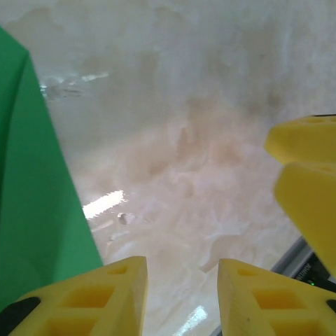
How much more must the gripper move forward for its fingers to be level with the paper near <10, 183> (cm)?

2.4

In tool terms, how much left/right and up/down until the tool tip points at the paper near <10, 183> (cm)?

6.8 to the left and 2.1 up

